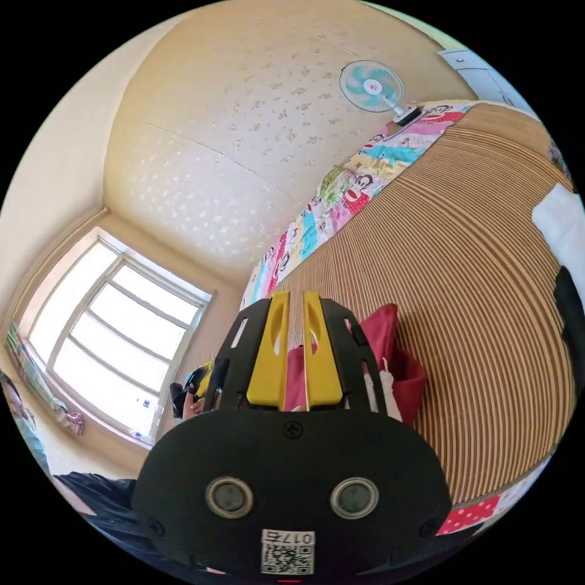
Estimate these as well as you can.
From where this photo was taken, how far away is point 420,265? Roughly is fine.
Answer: 1 ft
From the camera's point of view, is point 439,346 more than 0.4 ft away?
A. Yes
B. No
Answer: A
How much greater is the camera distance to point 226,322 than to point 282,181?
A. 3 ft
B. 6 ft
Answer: A
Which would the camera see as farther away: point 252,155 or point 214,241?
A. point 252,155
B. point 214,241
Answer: B
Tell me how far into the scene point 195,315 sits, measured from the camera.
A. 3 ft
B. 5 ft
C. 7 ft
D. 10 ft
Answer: C
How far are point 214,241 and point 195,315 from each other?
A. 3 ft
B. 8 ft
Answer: A
